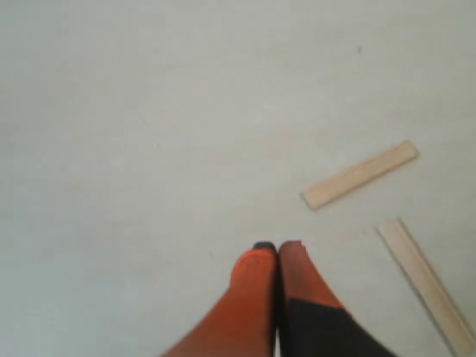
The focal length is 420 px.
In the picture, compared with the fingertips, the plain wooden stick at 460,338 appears lower.
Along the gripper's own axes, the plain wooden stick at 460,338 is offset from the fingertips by 138 millimeters to the right, 166 millimeters down and 153 millimeters forward.
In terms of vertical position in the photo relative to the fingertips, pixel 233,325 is further down.
